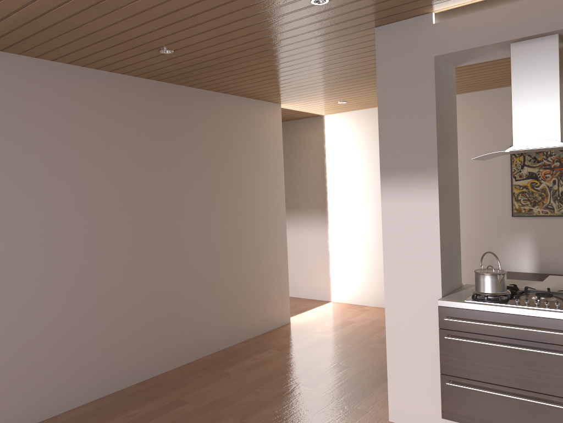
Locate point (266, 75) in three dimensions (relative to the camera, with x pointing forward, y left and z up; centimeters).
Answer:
(447, 14, 125)

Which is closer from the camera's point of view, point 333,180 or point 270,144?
point 270,144

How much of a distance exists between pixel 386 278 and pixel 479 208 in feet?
9.73

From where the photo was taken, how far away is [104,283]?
160 inches

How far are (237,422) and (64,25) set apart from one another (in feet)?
9.42

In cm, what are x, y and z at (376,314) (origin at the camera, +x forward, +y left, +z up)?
(627, -123, -133)

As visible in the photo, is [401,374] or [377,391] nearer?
[401,374]

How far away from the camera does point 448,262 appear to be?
323cm

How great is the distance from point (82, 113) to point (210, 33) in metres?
1.36

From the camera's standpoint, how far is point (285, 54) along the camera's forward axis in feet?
12.6

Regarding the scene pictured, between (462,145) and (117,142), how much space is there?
395 cm

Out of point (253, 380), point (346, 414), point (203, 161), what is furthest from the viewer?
point (203, 161)

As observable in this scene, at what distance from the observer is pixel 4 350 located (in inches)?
135

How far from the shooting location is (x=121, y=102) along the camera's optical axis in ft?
13.8

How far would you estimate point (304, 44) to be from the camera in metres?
3.59

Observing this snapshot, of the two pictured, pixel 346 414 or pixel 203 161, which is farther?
pixel 203 161

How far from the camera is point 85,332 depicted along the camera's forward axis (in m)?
3.92

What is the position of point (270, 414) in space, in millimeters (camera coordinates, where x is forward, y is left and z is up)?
(3581, 83, -1488)

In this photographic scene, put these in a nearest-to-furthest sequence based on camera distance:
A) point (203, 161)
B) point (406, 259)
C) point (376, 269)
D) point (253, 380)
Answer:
point (406, 259), point (253, 380), point (203, 161), point (376, 269)

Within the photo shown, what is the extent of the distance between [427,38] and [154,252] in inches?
114

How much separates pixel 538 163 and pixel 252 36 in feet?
12.1

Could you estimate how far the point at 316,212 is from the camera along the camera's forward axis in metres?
7.20

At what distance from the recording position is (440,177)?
3123 mm
